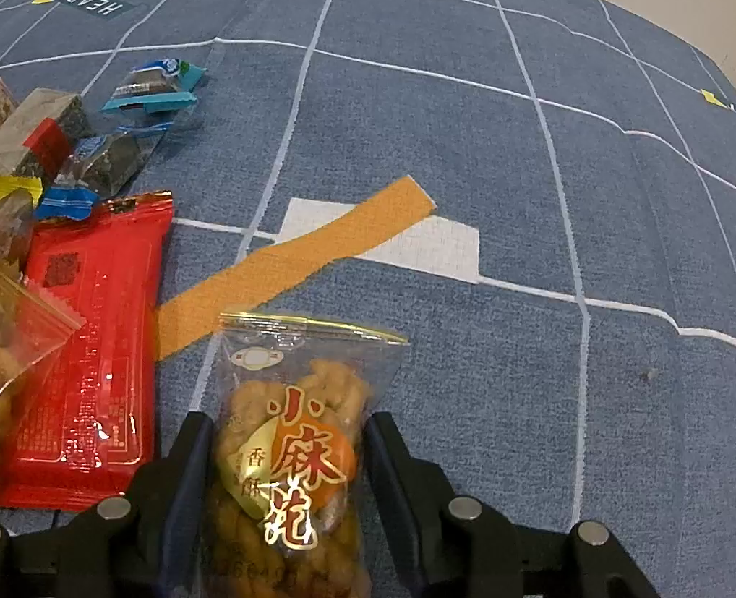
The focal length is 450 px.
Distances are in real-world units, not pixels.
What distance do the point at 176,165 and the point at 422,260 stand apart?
108 millimetres

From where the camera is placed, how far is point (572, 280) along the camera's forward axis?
162mm

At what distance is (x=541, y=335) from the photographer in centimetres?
14.9

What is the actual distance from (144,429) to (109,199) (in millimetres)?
98

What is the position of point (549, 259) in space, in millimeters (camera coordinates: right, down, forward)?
(72, -15, 165)

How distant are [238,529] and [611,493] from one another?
0.12 m

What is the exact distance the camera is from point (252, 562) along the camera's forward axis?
0.09 meters

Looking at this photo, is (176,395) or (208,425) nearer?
(208,425)

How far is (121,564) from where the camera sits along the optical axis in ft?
0.19

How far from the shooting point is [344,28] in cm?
23.3

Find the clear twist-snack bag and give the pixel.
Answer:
(294, 471)

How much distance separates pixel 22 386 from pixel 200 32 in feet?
0.74

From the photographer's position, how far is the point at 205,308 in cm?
14.0

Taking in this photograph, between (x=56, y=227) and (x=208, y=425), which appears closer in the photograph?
(x=208, y=425)

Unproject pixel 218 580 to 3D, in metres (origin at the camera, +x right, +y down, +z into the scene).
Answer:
(-0.033, 0.068, 0.087)

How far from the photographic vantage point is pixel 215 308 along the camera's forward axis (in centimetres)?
14.0

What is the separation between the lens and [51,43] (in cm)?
21.9

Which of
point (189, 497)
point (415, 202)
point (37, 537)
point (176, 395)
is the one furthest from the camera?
point (415, 202)
